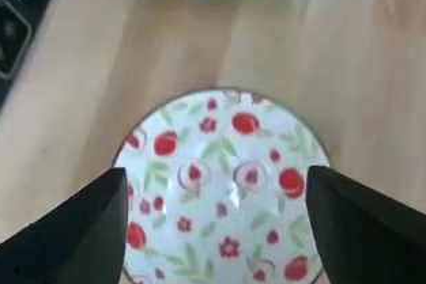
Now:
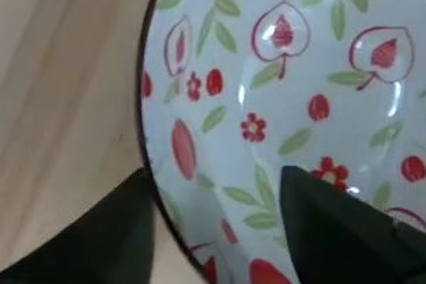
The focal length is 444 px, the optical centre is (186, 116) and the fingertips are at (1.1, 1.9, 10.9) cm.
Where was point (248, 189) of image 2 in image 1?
[180, 256]
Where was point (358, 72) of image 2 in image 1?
[240, 188]
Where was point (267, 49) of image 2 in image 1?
[187, 182]
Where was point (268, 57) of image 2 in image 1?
[189, 186]
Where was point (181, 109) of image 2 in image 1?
[135, 217]
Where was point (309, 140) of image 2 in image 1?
[217, 229]
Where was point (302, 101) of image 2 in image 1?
[212, 207]
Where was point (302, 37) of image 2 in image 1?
[206, 173]
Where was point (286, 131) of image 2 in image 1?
[204, 225]
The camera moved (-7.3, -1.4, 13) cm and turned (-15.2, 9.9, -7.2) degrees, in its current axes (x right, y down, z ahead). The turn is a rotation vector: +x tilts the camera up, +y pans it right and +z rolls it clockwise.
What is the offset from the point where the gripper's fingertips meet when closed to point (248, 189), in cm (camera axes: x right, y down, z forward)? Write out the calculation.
In image 1: (180, 256)
Lens distortion: small
Without the rotation = (180, 256) rotated by (15.2, -9.9, 7.2) degrees = (94, 129)
Shift in x = 94 - 248 = -154 px
Pixels from centre = 94 - 186 = -92 px
Depth = (focal length * move right - pixels from centre * move ahead) / shift = (444 * (-7.3) - (-92) * 13) / (-154) = (-3241.2 - (-1196)) / (-154) = -2045.2 / (-154) = 13.3 cm
Right of the camera = (x - centre x) * depth / focal length = (248 - 186) * 13.3 / 444 = 1.9 cm
Down from the camera = (y - centre y) * depth / focal length = (189 - 116) * 13.3 / 444 = 2.2 cm
From the fingertips = (right, down, depth) - fingertips = (1.9, 2.2, 13.3) - (1.1, 1.9, 10.9) = (0.8, 0.3, 2.4) cm
Would the fingertips close on that exact spot? no
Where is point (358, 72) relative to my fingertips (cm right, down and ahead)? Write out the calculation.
In image 1: (240, 188)
Lens distortion: small
Without the rotation = (240, 188) rotated by (15.2, -9.9, 7.2) degrees = (161, 71)
Shift in x = 161 - 358 = -197 px
Pixels from centre = 161 - 186 = -25 px
Depth = (focal length * move right - pixels from centre * move ahead) / shift = (444 * (-7.3) - (-25) * 13) / (-197) = (-3241.2 - (-325)) / (-197) = -2916.2 / (-197) = 14.8 cm
Right of the camera = (x - centre x) * depth / focal length = (358 - 186) * 14.8 / 444 = 5.7 cm
Down from the camera = (y - centre y) * depth / focal length = (72 - 116) * 14.8 / 444 = -1.5 cm
From the fingertips = (right, down, depth) - fingertips = (5.7, -1.5, 14.8) - (1.1, 1.9, 10.9) = (4.6, -3.4, 3.9) cm
Would the fingertips close on that exact spot? no
